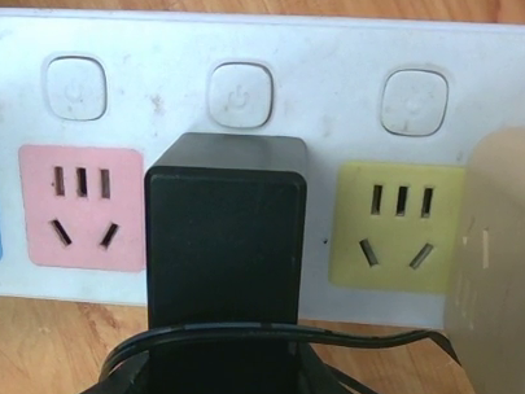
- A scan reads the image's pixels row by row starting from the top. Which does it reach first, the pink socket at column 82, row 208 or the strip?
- The strip.
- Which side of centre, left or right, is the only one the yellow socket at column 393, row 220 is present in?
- Right.
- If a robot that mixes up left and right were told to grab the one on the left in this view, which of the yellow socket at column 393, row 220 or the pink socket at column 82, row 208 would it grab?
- The yellow socket.
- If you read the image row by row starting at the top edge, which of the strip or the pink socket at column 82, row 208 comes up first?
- The strip.
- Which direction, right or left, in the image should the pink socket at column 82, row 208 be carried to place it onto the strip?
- Right.
